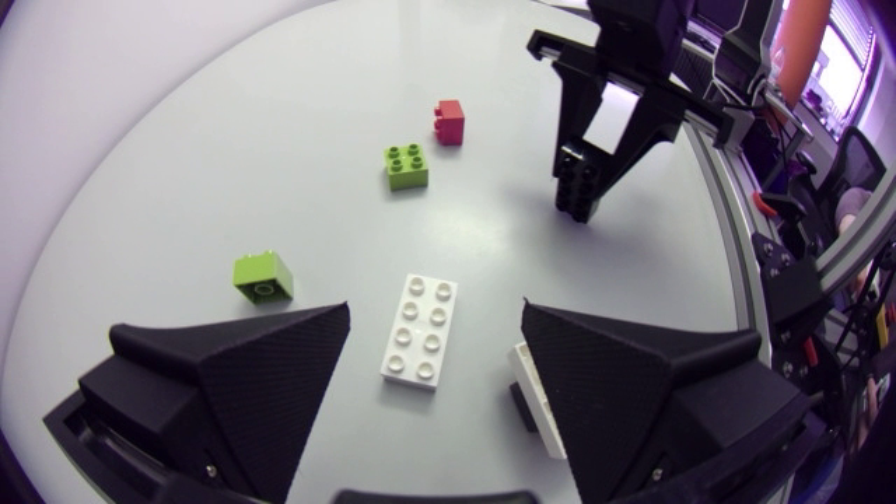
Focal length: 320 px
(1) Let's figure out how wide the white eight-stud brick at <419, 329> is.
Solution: Approx. 30 millimetres
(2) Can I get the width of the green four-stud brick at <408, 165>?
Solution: Approx. 31 millimetres
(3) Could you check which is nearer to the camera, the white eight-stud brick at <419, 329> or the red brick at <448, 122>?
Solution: The white eight-stud brick
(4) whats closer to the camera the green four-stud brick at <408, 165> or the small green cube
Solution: The small green cube
